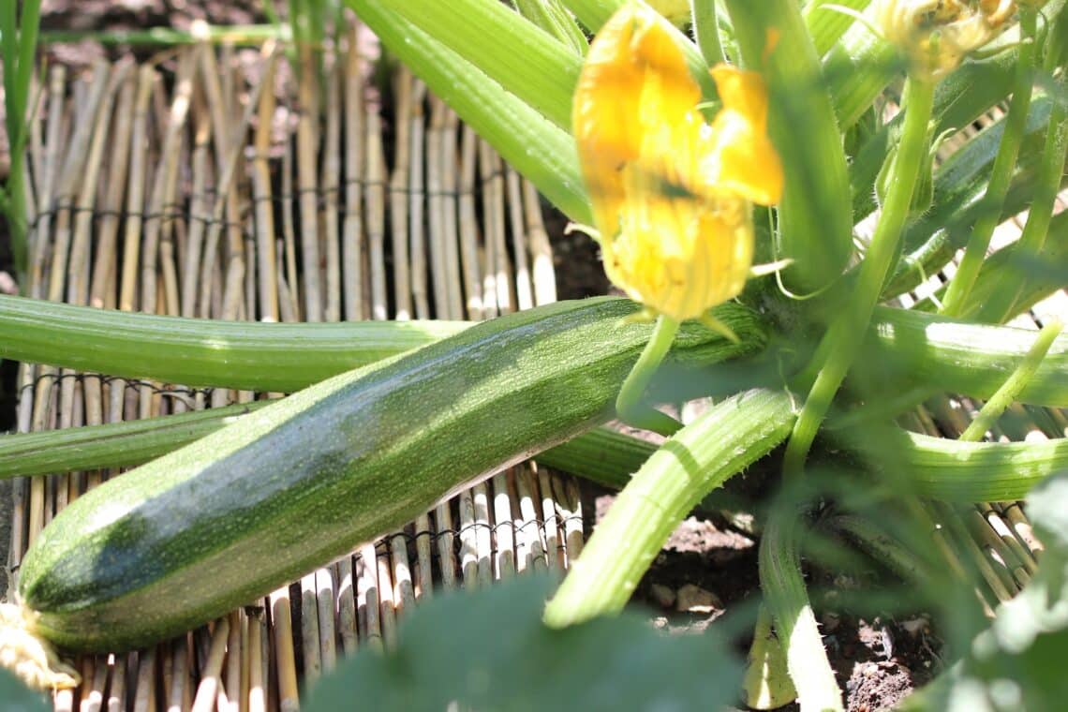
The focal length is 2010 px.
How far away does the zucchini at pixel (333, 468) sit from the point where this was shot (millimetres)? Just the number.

682

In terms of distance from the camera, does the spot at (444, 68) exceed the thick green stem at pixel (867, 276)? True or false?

True

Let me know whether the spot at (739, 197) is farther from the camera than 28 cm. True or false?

True

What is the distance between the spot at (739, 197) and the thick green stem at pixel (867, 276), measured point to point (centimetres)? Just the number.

10

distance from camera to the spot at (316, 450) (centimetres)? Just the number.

68

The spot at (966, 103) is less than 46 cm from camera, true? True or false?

False

